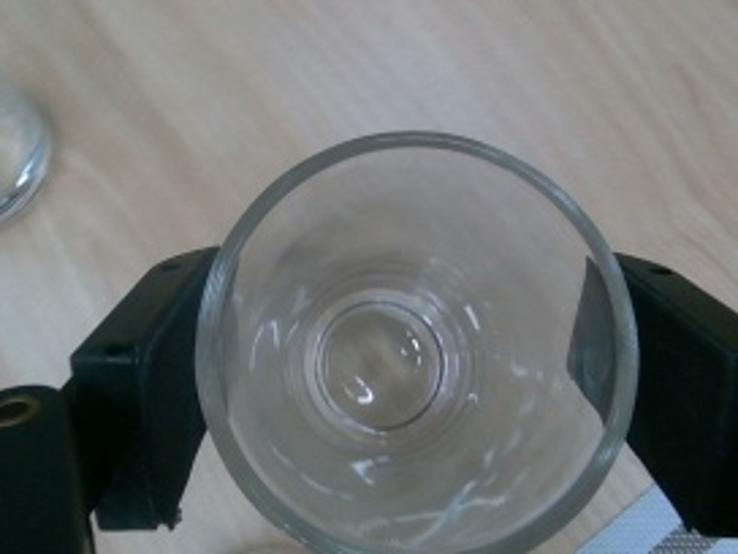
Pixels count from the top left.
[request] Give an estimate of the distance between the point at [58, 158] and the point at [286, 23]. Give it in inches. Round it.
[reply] 4 in
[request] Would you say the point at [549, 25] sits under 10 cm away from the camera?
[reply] no
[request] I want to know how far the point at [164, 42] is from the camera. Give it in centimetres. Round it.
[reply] 22 cm
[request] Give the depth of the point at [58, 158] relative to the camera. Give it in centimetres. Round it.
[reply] 21 cm
